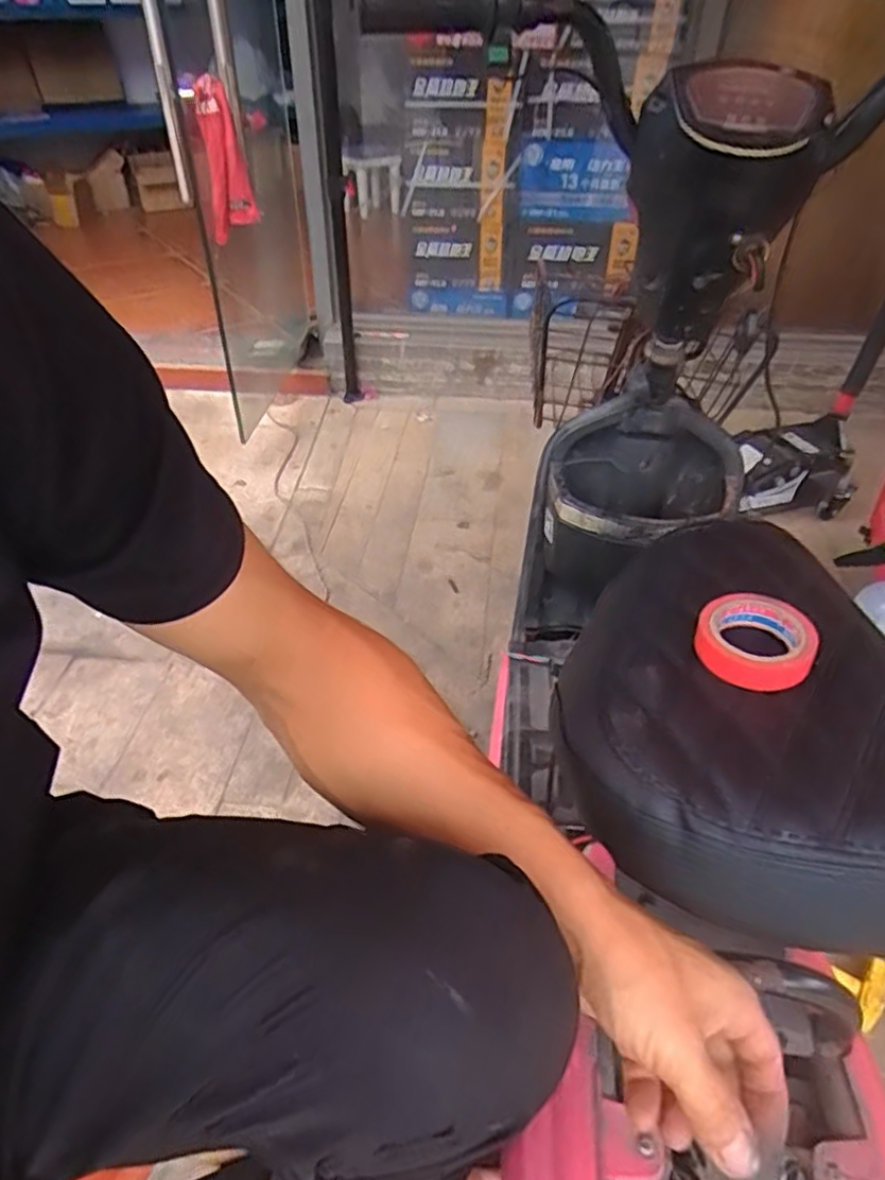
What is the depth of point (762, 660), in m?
0.366
